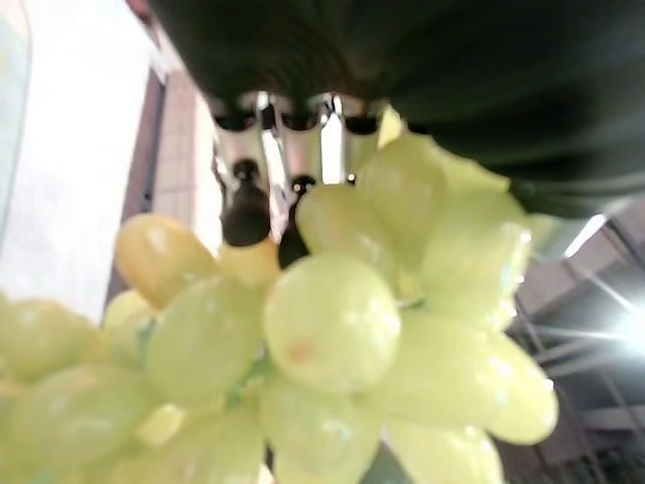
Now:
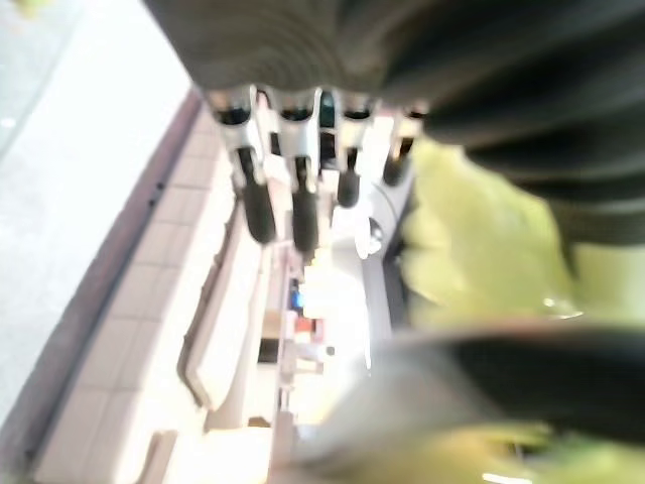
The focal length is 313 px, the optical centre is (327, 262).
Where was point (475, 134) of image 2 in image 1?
on the gripper
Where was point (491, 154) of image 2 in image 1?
on the gripper
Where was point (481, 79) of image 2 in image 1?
on the gripper
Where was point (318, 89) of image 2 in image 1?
on the gripper
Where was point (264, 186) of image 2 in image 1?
on the gripper
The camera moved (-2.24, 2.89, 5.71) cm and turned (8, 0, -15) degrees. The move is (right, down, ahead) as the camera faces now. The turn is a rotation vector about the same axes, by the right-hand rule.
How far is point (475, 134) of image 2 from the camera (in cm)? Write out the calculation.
In image 1: it moves with the camera, so can't triangulate
Depth by eye ≈ 5.9 cm
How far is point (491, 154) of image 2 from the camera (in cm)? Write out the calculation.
In image 1: it moves with the camera, so can't triangulate
Depth by eye ≈ 6.9 cm
